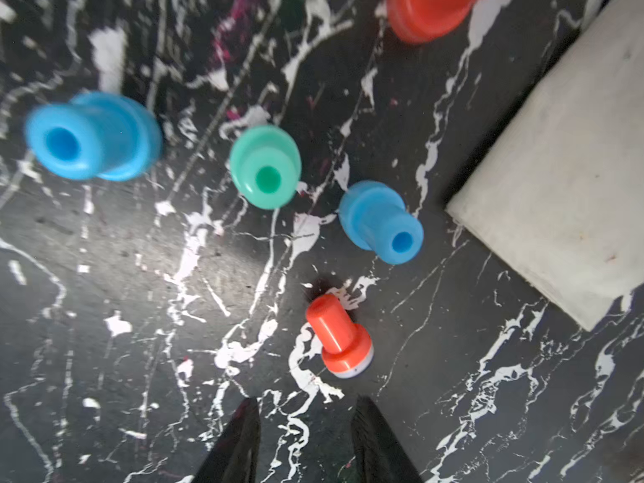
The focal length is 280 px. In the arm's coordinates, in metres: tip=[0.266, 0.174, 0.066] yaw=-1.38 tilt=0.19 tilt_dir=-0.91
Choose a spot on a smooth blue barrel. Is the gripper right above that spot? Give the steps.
Smooth blue barrel: at (381, 228)
Spot straight below the gripper: (292, 311)
Gap right in the image ≈ 0.028 m
Gap up in the image ≈ 0.053 m
Image right, in the arm's axes = (cos(yaw), sin(yaw)) = (cos(-1.38), sin(-1.38)) = (0.190, -0.982)
Image up, in the arm's axes = (-sin(yaw), cos(yaw)) = (0.982, 0.190)
Move = gap right · image right + gap up · image up = 0.028 · (0.190, -0.982) + 0.053 · (0.982, 0.190) = (0.057, -0.017) m
Goal = tip + move = (0.266, 0.174) + (0.057, -0.017) = (0.323, 0.157) m
Distance to move = √(0.057² + (-0.017)²) = 0.059 m
Lined up (within 0.02 m)? 0.059 ≥ 0.02, so no
